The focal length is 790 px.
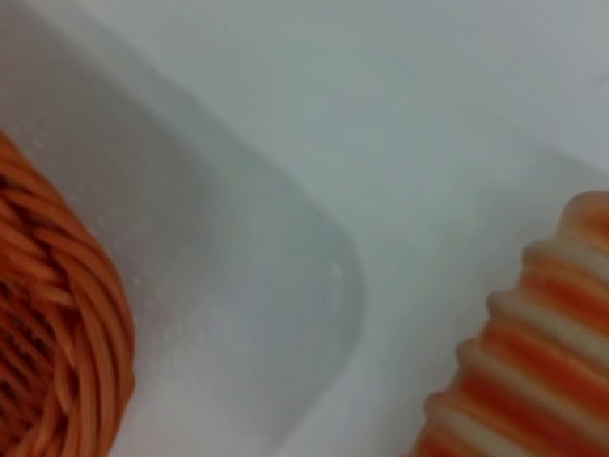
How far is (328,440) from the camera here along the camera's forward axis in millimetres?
228

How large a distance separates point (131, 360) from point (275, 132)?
11.7 cm

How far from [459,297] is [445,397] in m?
0.033

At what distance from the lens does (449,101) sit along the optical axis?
0.245 meters

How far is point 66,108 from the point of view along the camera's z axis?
27.6 centimetres

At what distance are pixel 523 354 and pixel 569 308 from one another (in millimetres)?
16

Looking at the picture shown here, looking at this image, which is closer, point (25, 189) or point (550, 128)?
point (25, 189)

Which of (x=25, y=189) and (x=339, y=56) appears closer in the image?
(x=25, y=189)

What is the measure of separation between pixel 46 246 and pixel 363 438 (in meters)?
0.109

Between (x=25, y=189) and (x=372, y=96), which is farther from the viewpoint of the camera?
(x=372, y=96)

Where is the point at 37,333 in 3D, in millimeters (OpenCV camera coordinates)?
(-83, 32, 250)

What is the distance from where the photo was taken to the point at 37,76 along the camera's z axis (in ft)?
0.926

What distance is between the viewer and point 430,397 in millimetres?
217

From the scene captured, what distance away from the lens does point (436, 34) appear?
251mm

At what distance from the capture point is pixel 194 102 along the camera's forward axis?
10.44 inches

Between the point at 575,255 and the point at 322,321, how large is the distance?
0.076 meters

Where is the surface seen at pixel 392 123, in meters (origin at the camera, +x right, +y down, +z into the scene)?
(0.028, -0.033, 0.247)

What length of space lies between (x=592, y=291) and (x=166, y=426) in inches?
5.04

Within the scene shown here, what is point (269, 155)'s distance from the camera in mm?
254

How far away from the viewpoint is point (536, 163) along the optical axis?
234 mm

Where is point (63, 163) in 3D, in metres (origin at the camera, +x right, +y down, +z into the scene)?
(-0.082, -0.022, 0.271)
